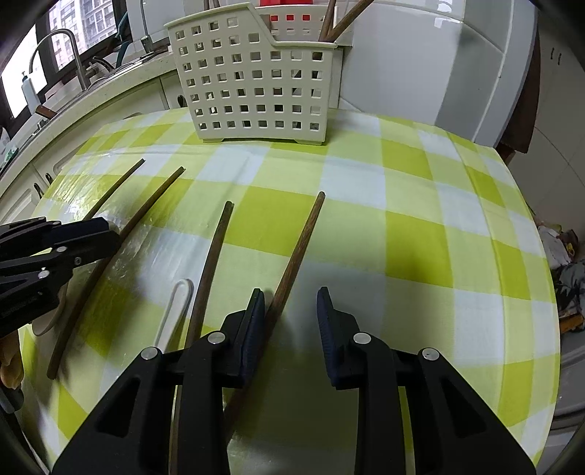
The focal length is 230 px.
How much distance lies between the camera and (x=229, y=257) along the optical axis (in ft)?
0.478

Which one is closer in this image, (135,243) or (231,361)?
(231,361)

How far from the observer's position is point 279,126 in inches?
7.88

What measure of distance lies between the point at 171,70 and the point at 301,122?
366 millimetres

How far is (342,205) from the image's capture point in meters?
0.169

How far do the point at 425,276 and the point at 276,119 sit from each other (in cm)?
18.5

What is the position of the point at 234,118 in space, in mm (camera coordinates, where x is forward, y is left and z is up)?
(194, 58, 122)

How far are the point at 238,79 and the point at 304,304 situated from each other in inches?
7.56

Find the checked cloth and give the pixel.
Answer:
(420, 204)

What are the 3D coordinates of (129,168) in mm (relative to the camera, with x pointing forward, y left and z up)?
(212, 202, 90)

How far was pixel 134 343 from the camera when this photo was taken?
0.362 feet

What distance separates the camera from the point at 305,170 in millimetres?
192

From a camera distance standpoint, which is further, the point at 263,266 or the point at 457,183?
the point at 457,183

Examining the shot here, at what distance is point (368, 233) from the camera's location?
6.10 inches

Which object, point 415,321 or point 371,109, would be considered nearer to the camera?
point 415,321

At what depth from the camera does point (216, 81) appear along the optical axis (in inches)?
6.24

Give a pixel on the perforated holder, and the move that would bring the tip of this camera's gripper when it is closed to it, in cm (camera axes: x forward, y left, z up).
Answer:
(255, 83), offset (3.1, 3.4, 17.4)

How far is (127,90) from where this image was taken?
0.978ft

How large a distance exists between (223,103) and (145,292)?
0.179 m
